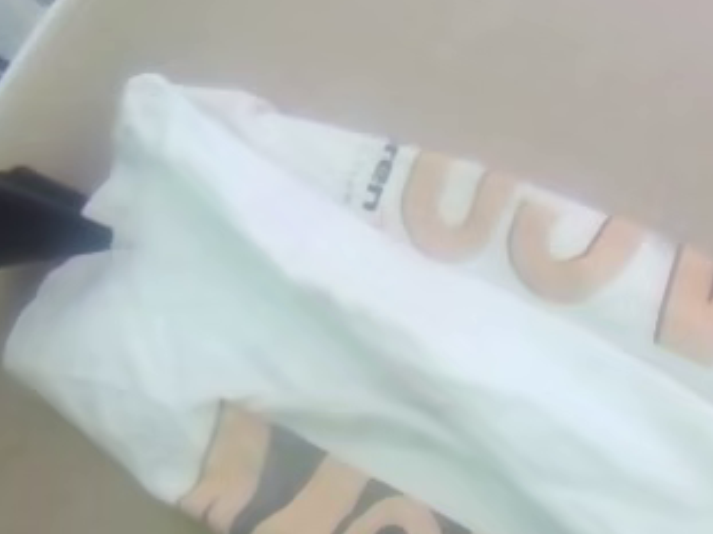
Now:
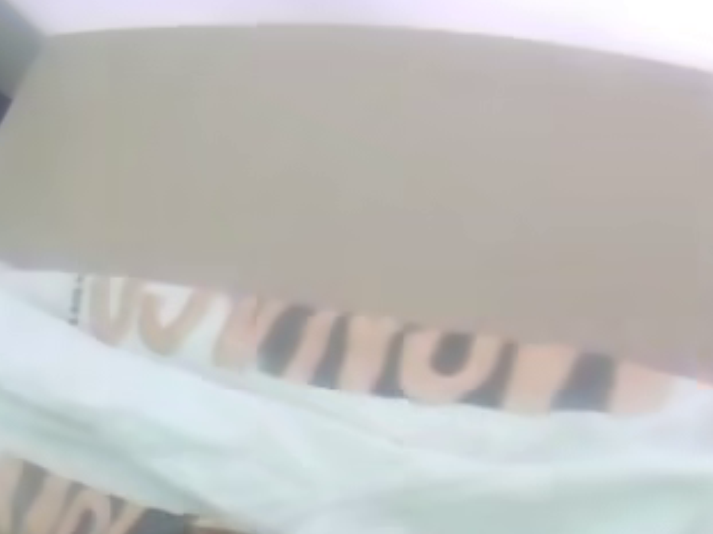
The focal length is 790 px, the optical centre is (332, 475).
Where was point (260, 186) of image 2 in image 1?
[474, 38]
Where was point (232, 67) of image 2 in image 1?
out of view
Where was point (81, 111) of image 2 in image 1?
out of view
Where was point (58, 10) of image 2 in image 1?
out of view
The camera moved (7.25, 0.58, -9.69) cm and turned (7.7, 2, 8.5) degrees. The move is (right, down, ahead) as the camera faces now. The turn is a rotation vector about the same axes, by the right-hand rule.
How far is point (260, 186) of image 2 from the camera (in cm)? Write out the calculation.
Match in image 1: (474, 38)
Lens distortion: too large to triangulate
Depth ≈ 46.0 cm
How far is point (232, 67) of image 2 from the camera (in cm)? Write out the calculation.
Match in image 1: out of view, so can't triangulate
Depth ≈ 50.3 cm
